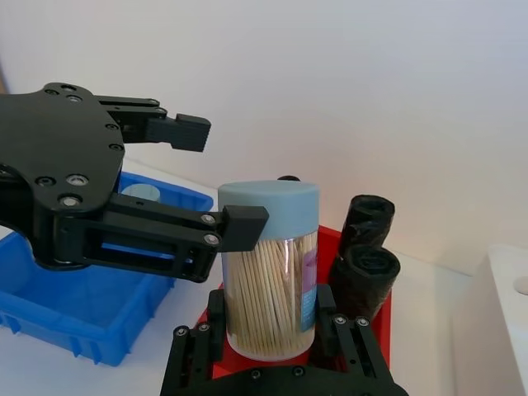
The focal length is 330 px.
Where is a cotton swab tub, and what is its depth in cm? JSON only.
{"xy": [268, 273], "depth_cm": 11.9}
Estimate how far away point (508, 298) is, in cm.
40.0
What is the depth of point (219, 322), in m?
0.127
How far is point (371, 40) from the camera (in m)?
0.388
